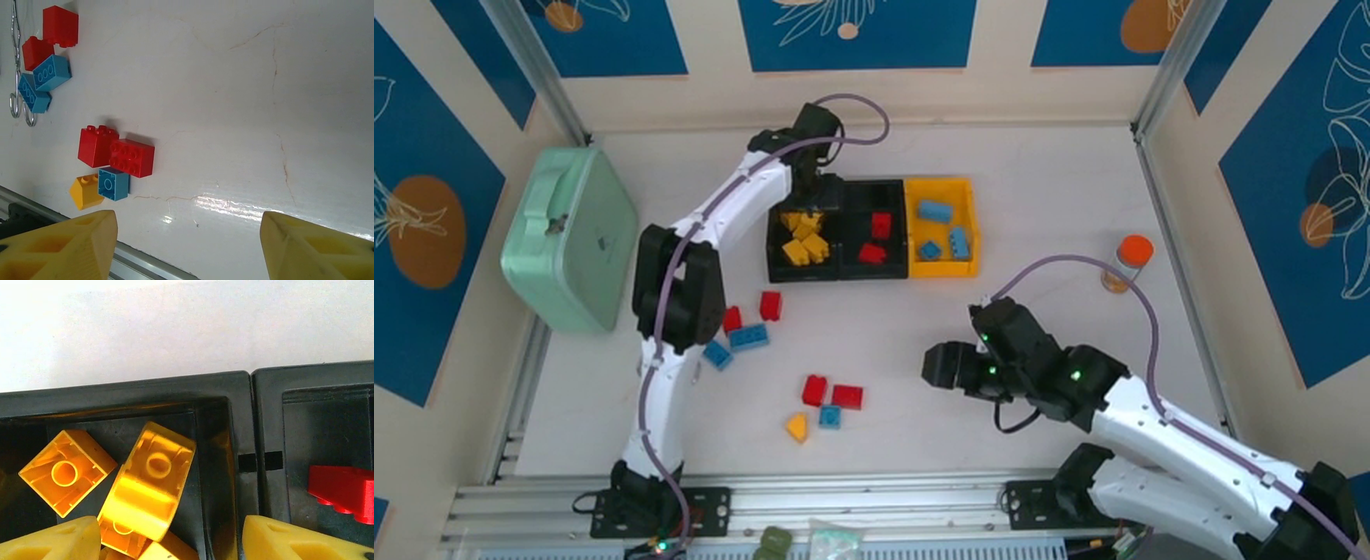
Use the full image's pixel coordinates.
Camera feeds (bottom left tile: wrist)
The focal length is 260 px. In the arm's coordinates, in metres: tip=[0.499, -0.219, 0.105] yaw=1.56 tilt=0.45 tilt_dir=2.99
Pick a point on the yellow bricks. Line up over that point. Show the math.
Yellow bricks: pixel (148, 488)
Going straight down, the gripper lands at: (166, 505)
Error right in the picture ≈ -0.009 m
Error up in the picture ≈ 0.009 m
Picture right, in the arm's axes = (cos(yaw), sin(yaw)) = (cos(1.56), sin(1.56)) = (0.011, 1.000)
Picture up, in the arm's axes = (-sin(yaw), cos(yaw)) = (-1.000, 0.011)
Move = error right × picture right + error up × picture up = -0.009 × (0.011, 1.000) + 0.009 × (-1.000, 0.011) = (-0.009, -0.009) m
Target = tip + move = (0.499, -0.219) + (-0.009, -0.009) = (0.490, -0.228) m
Length of the move = √((-0.009)² + (-0.009)²) = 0.013 m
Lined up before the move (within 0.02 m)? 0.013 < 0.02, so yes
